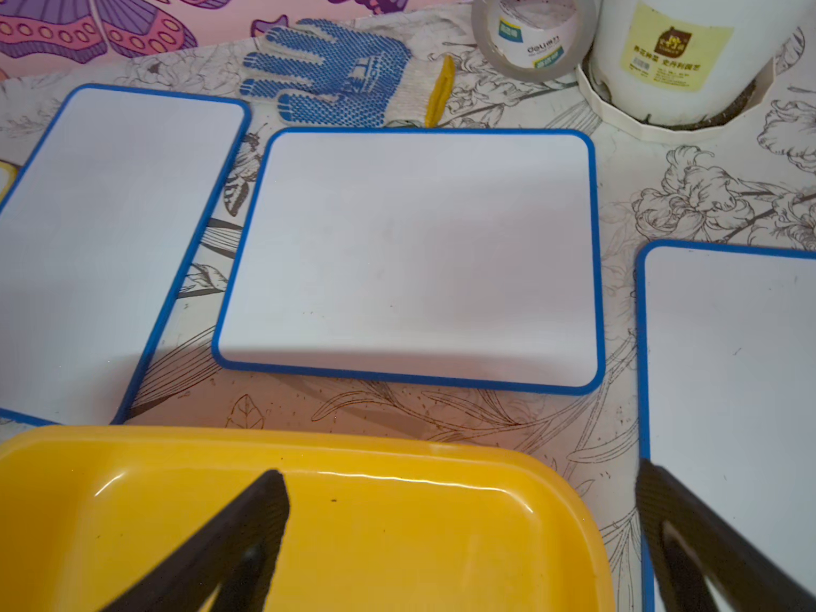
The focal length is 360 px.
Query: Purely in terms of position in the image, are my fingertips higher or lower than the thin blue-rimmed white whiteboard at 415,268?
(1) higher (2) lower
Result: (2)
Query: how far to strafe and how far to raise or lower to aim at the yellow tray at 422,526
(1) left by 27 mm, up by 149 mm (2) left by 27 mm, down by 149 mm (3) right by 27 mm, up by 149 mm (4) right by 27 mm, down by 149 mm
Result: (2)
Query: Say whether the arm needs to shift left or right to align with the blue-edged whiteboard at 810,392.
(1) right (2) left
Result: (1)
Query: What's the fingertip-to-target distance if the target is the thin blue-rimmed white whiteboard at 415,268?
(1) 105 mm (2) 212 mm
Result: (2)
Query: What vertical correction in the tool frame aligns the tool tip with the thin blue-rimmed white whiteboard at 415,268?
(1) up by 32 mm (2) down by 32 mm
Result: (2)
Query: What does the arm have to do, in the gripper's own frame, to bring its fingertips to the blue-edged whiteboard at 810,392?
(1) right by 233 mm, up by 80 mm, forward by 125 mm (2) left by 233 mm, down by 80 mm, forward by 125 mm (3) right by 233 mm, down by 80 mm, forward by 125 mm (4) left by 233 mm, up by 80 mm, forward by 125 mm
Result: (3)
